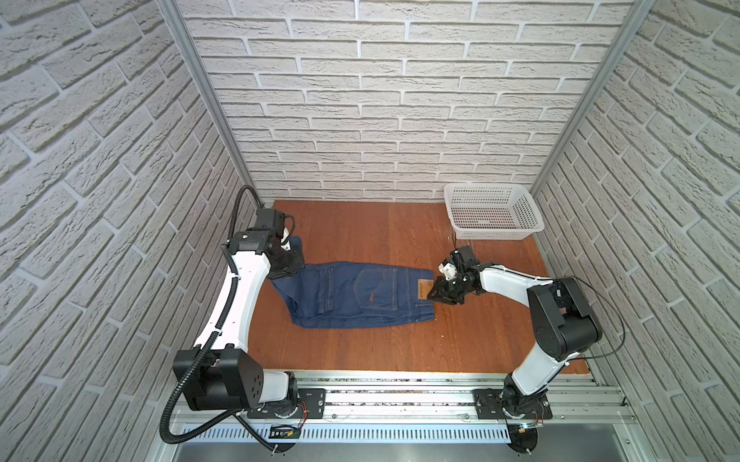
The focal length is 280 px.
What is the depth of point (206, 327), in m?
0.43
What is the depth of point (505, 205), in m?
1.25
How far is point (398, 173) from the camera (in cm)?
116.4
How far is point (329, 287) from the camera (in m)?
0.97
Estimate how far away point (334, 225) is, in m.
1.18
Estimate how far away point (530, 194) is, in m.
1.17
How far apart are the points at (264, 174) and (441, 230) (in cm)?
77.4
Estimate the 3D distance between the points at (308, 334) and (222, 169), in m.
0.65
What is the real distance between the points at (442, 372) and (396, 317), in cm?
20.8
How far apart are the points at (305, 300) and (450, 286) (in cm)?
48.0
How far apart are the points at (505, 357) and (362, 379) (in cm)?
43.7
